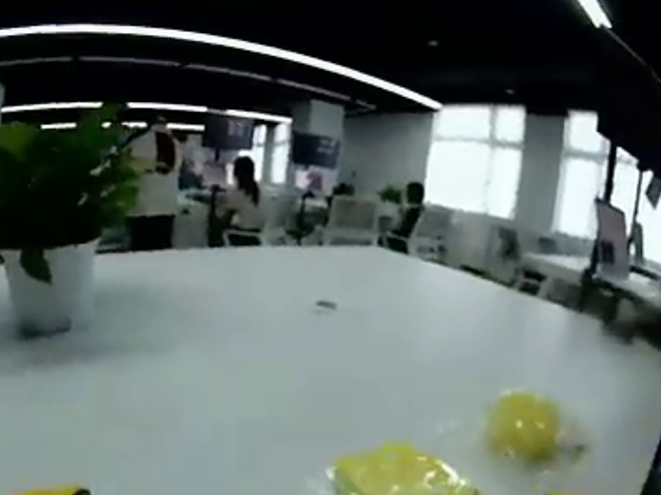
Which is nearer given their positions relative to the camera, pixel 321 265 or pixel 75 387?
pixel 75 387

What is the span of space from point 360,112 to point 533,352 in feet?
23.226

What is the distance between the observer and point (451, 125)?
5757 mm

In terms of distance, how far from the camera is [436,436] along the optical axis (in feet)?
1.144

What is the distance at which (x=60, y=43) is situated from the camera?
354.9 cm

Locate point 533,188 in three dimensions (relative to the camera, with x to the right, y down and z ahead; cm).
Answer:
(267.2, -86.1, 471.8)

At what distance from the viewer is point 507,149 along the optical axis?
16.523ft

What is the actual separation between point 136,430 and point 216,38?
13.817 ft

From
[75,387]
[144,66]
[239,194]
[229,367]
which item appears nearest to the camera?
[75,387]

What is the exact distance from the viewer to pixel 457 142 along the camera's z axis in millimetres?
5663

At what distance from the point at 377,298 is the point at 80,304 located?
0.567 m

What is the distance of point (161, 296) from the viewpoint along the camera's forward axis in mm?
671

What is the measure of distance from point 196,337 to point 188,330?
0.089 ft

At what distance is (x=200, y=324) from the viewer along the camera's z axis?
22.38 inches

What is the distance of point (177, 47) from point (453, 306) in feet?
16.717

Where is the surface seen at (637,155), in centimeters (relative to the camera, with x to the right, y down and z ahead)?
(93.7, -33.0, 92.0)

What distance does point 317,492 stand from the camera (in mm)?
258

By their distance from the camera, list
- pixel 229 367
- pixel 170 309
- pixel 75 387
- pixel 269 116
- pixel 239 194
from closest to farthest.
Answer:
pixel 75 387
pixel 229 367
pixel 170 309
pixel 239 194
pixel 269 116

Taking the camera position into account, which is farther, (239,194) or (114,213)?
(239,194)

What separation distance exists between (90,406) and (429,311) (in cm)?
64.2

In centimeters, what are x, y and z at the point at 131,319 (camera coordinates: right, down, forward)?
(-30.9, 10.3, 55.0)

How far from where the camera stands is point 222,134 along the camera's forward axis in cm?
342.4

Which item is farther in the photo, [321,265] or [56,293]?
[321,265]
